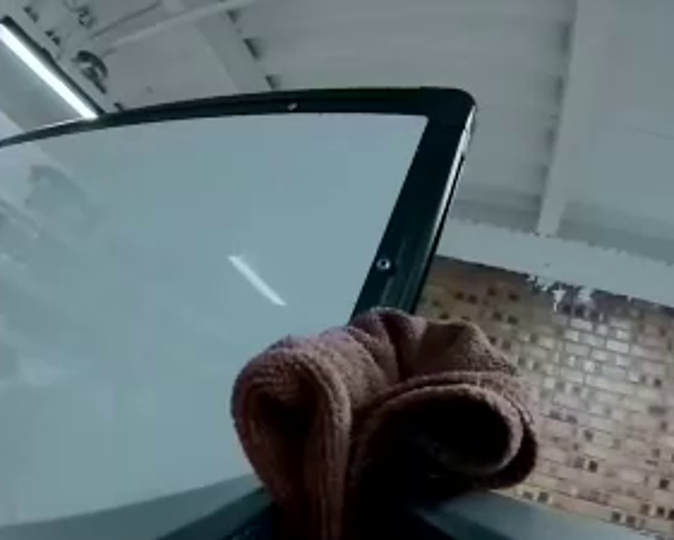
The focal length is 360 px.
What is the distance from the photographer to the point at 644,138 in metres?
1.212

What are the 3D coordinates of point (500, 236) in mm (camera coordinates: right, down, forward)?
(862, -187, 1829)

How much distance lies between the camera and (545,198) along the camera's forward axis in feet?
5.279

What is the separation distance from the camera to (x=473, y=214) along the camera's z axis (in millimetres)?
1978

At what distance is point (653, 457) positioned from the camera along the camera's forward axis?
1029 mm

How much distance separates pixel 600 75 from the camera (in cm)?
112.7

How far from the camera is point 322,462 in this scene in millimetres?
79

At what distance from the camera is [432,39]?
4.392 feet

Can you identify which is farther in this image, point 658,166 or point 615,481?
point 658,166

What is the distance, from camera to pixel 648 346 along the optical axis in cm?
123.7

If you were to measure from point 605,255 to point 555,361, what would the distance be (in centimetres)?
59.6

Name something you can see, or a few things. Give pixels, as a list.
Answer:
- cloth (384, 409)

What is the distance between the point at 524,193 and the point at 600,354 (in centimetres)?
93.5

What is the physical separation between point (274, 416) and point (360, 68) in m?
1.809

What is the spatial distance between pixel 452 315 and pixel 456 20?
4.224ft

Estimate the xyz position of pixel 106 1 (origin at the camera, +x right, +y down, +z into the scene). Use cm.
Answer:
(-126.6, -153.0, 158.7)

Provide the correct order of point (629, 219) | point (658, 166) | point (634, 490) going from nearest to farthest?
point (634, 490), point (658, 166), point (629, 219)

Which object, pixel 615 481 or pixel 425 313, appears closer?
pixel 615 481
